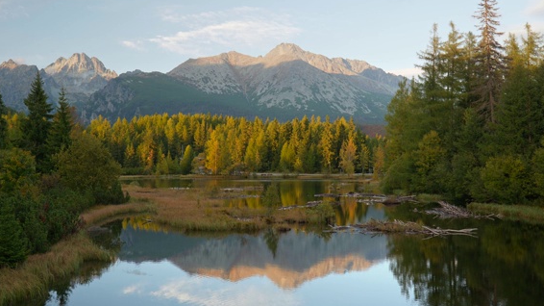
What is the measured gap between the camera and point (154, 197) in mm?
65376

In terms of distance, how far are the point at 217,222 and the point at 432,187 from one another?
124ft

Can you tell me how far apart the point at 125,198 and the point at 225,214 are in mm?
16253

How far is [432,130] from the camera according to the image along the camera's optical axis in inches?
2721

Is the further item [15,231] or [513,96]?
[513,96]

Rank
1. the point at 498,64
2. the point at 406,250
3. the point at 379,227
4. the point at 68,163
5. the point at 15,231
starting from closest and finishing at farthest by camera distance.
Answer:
the point at 15,231
the point at 406,250
the point at 379,227
the point at 68,163
the point at 498,64

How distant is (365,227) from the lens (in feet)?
136

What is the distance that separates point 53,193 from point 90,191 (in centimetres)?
835

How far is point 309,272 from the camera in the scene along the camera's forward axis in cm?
2909

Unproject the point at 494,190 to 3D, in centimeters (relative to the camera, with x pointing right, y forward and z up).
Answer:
(2425, 4970, -404)

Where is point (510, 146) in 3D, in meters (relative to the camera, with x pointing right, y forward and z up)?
(26.80, 51.18, 0.70)

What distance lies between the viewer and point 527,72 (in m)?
53.0

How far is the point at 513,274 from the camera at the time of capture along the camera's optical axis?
26.7 metres

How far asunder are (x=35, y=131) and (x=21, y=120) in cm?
213

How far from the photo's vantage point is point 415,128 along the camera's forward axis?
232 feet

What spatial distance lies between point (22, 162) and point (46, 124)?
1826 cm

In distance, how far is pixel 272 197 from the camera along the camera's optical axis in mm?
53386

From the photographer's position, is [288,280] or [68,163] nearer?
[288,280]

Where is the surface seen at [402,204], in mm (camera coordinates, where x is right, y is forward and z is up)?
(17743, 61786, -7016)

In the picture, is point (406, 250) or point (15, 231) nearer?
point (15, 231)

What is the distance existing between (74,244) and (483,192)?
148 feet

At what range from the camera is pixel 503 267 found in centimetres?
2816

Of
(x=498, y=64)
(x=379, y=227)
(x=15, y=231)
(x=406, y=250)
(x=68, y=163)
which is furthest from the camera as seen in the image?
(x=498, y=64)
